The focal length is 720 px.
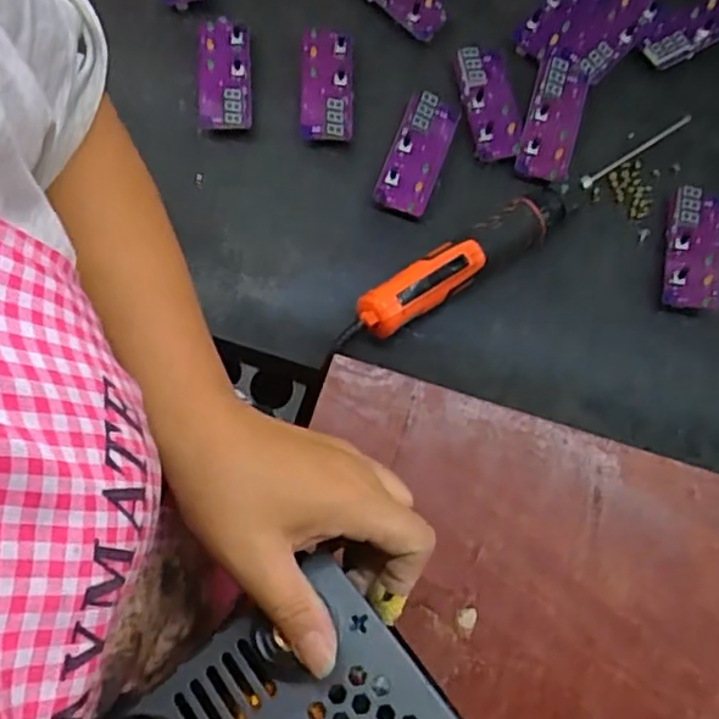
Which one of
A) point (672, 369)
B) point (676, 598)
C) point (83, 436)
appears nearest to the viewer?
point (83, 436)

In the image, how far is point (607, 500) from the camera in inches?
21.32

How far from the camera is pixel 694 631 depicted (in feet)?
1.70

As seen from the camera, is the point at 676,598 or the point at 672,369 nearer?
the point at 676,598

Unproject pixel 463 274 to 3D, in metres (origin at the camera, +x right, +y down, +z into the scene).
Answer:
(0.086, -0.070, 0.594)

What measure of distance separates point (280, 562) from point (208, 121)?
19.16 inches

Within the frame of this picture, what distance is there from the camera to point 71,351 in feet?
0.69

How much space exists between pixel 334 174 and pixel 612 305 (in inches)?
10.88

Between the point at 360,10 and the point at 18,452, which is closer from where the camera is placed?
the point at 18,452

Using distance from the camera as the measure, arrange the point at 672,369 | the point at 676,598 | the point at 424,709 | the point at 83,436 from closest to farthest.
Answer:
the point at 83,436
the point at 424,709
the point at 676,598
the point at 672,369

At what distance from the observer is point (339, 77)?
66.0 cm

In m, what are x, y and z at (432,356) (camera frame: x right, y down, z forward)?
(0.063, -0.003, 0.627)

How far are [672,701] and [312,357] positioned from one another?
1.227 ft

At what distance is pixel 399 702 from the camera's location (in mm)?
313

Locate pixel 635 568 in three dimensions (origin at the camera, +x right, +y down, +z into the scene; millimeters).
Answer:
(203, 154, 529)

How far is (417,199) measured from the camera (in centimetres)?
64.3

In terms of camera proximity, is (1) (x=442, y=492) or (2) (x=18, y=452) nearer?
(2) (x=18, y=452)

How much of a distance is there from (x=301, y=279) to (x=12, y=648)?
1.600ft

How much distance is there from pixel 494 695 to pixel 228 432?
0.32 m

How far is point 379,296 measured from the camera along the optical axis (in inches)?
23.16

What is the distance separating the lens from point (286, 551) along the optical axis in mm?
316

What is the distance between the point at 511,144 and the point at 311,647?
1.611 ft

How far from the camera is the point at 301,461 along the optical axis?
328 mm
